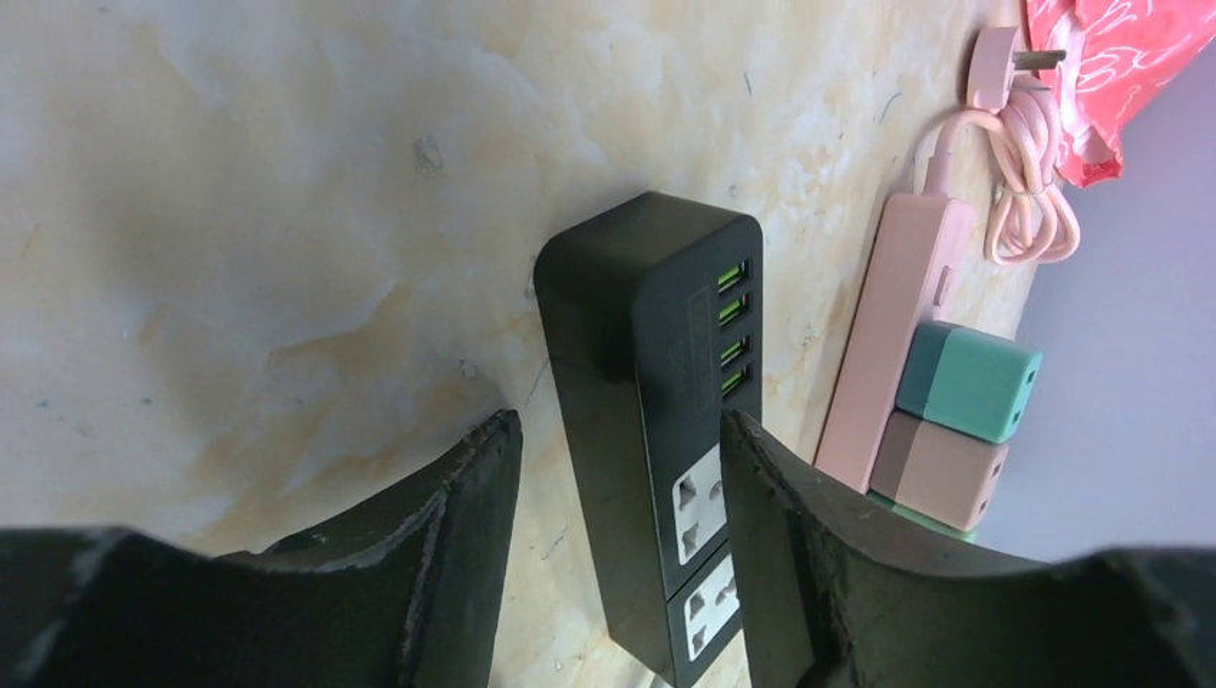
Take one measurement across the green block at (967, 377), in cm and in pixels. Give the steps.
True size ≈ 4.2 cm
Edge pixels: (951, 427), (983, 332)
Size in the image = √((983 − 951)² + (427 − 332)²) = 100 px
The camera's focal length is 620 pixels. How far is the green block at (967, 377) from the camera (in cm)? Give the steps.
Distance from the camera = focal length × true size / size in the image = 620 × 4.2 / 100 = 26.0 cm
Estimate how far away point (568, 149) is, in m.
0.140
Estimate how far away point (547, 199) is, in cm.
14.1
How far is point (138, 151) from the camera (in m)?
0.086
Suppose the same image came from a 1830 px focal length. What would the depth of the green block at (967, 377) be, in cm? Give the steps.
Distance from the camera = focal length × true size / size in the image = 1830 × 4.2 / 100 = 76.9 cm
